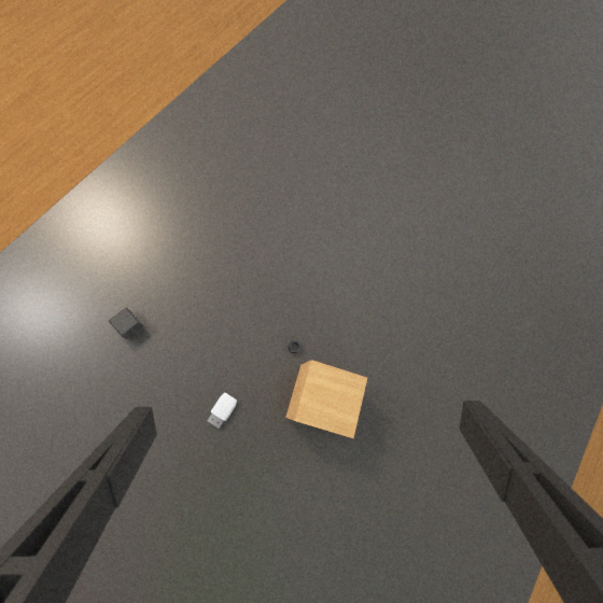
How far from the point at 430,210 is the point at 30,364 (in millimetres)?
485

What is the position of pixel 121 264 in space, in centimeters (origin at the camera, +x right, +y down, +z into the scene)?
(-19.3, -4.0, 39.5)

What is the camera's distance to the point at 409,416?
411 millimetres

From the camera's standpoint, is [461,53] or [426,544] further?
[461,53]

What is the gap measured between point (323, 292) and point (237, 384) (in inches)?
5.58

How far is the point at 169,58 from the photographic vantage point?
1.43m

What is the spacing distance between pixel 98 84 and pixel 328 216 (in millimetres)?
1374

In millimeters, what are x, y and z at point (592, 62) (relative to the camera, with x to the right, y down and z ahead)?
(489, -400, 618)

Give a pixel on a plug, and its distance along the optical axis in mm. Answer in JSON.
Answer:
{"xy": [222, 409], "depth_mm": 370}

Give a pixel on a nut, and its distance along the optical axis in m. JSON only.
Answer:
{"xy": [291, 349], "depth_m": 0.399}

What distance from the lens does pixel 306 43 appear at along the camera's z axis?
1.695 ft

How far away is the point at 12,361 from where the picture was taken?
1.161 feet

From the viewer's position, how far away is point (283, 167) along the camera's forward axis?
18.14 inches

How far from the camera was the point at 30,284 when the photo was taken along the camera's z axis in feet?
1.23

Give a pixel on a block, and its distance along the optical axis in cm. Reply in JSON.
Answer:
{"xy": [327, 398], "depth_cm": 34.2}

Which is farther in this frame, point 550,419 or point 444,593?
point 550,419

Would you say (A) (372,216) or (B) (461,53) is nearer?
(A) (372,216)

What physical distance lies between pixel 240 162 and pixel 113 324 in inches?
9.47

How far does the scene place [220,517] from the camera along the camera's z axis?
35.3 centimetres

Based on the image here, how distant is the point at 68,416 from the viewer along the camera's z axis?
351mm
